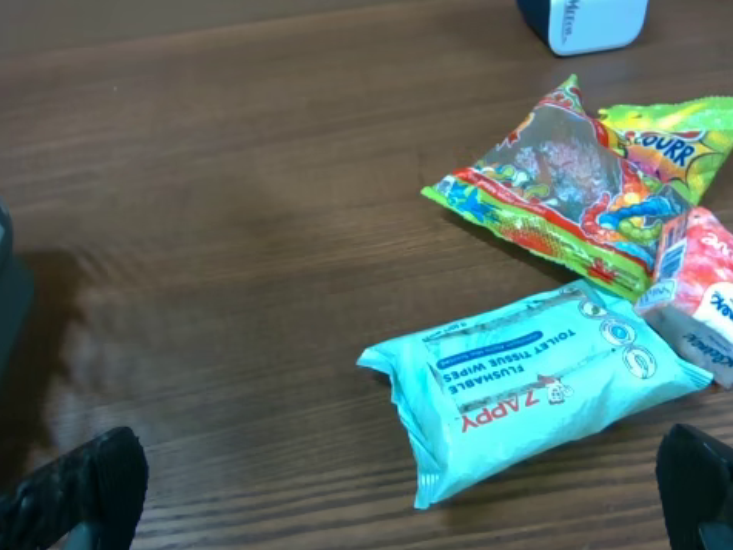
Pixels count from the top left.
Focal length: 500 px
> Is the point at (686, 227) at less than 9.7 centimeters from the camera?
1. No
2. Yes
1
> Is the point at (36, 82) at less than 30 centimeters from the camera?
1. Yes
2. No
2
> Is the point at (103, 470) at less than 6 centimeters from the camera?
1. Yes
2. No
2
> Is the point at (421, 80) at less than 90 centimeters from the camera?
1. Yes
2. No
1
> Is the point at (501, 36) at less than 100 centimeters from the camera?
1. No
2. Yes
2
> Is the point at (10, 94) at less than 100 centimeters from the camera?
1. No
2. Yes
2
